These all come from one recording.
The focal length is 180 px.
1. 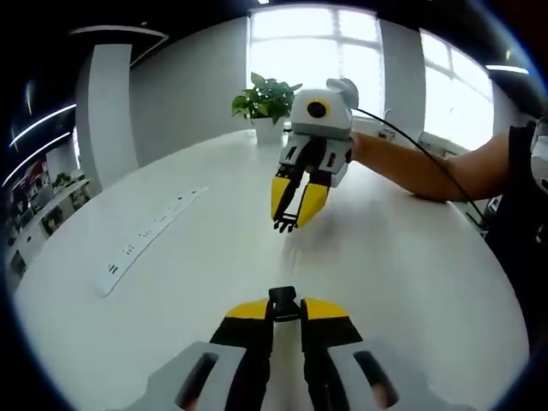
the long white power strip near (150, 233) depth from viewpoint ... 236 millimetres
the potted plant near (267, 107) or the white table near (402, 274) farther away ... the potted plant
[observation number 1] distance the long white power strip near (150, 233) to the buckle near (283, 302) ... 246 millimetres
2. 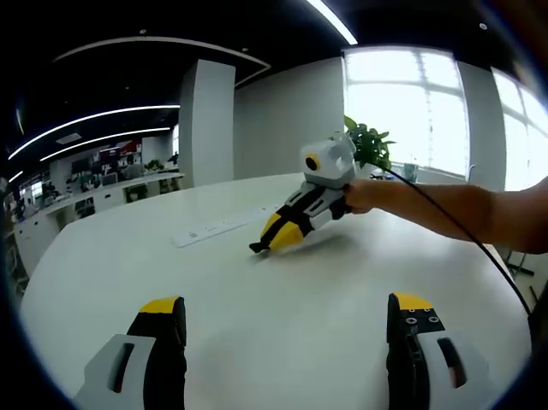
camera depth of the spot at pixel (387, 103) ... 1736 millimetres
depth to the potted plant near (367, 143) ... 783 millimetres
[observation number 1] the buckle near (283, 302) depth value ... 120 millimetres
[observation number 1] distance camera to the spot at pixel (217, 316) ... 134 millimetres
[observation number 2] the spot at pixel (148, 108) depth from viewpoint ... 3035 millimetres
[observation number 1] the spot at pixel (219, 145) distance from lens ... 899 millimetres
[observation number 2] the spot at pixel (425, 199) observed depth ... 209 millimetres
